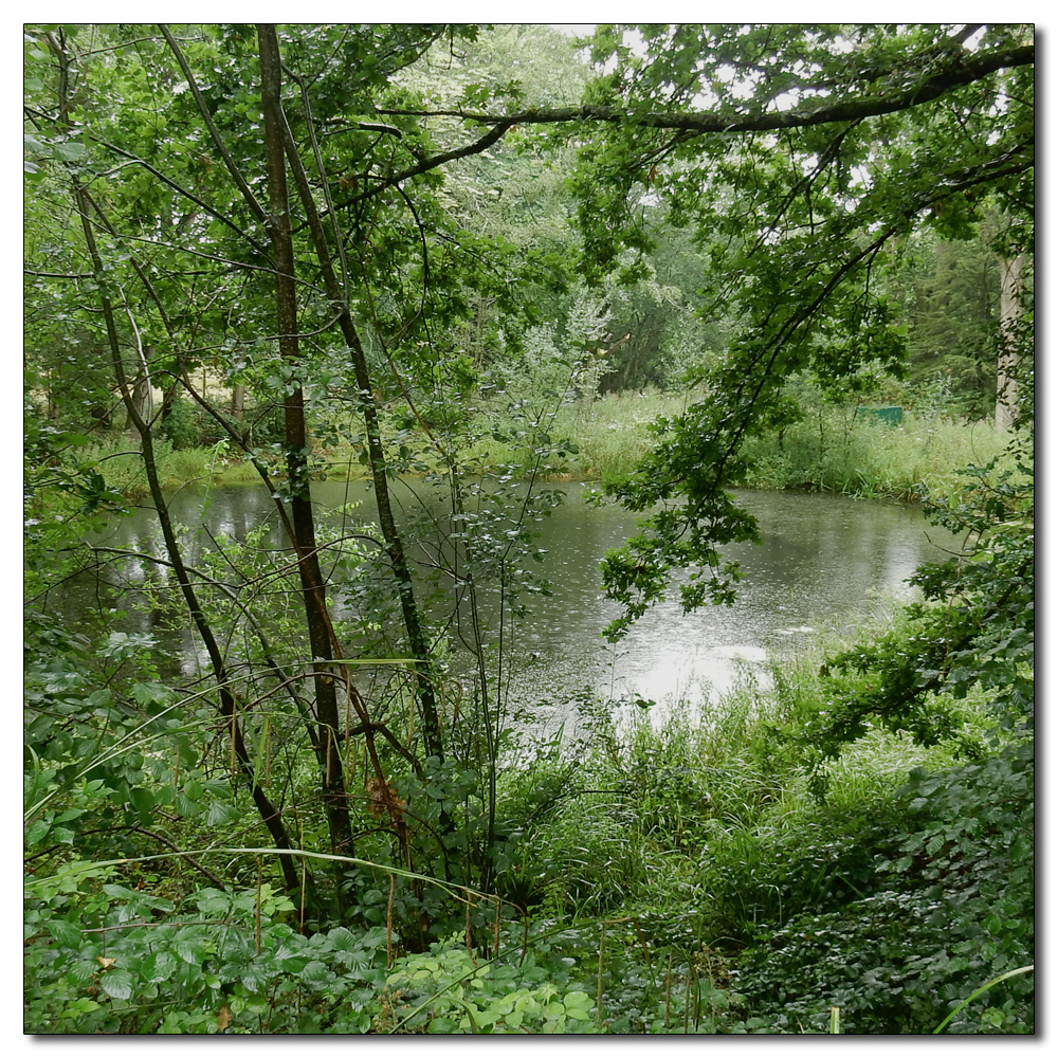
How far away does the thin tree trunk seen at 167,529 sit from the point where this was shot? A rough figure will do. The camera is 348 cm from the thin tree trunk seen at 167,529.
